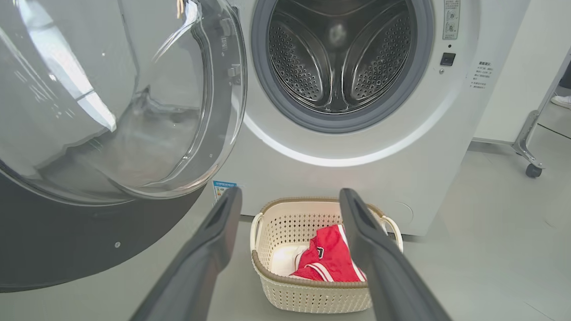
Input: Please compare the surface at (41, 44) and the surface at (499, 308) and say which is nearer to the camera.
Output: The surface at (41, 44)
Input: Please compare the surface at (409, 232) and the surface at (563, 19) and say which is nearer to the camera.
Output: The surface at (409, 232)
Input: Please compare the surface at (79, 205) and the surface at (45, 97) and say which is nearer to the camera.
Output: The surface at (45, 97)
Input: Estimate the distance from the camera to the surface at (490, 150). Spell it out.
Output: One hundred eight centimetres
Input: Roughly how far is the surface at (79, 205) from the surface at (490, 150) in the actual scene? Spell it out.
Output: One hundred forty-three centimetres
